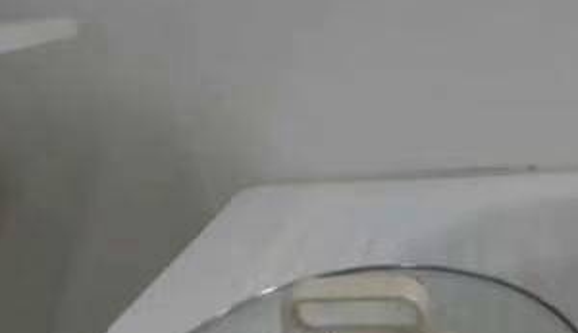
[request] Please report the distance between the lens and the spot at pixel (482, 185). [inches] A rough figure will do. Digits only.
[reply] 26
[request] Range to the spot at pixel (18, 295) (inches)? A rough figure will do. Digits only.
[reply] 36
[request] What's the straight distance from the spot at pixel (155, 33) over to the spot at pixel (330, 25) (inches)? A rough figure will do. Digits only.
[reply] 8
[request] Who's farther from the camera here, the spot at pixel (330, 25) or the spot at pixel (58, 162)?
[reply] spot at pixel (58, 162)
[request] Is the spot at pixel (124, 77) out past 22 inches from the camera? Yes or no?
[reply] Yes
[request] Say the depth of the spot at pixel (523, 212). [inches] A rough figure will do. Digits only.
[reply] 23
